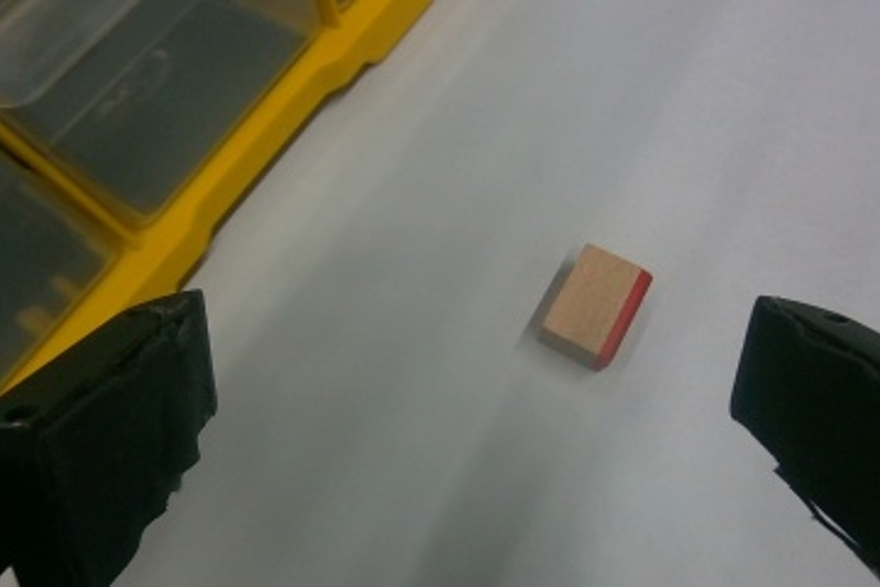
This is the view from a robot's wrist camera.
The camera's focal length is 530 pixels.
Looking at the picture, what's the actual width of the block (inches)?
0.9
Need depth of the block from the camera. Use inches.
6.8
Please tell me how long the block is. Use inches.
1.5
